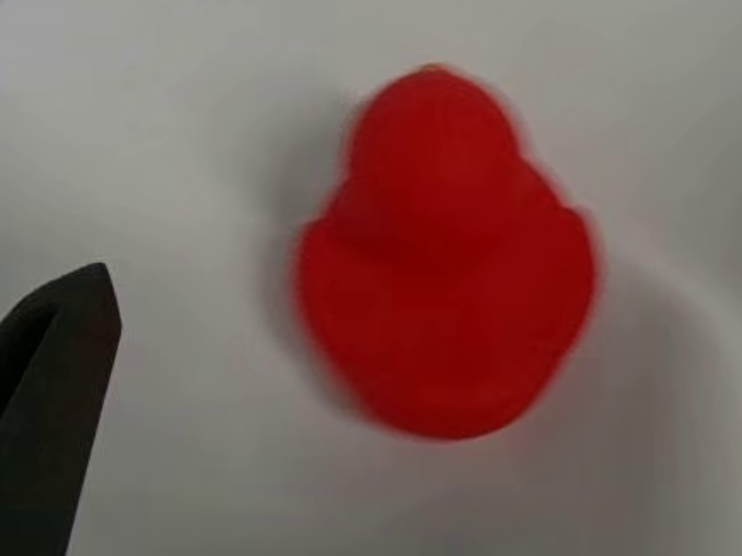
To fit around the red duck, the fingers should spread 5 cm.
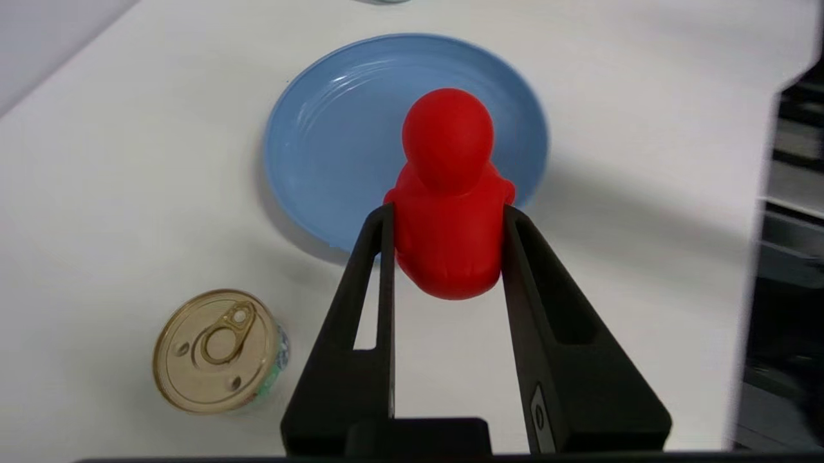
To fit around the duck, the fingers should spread 3 cm.
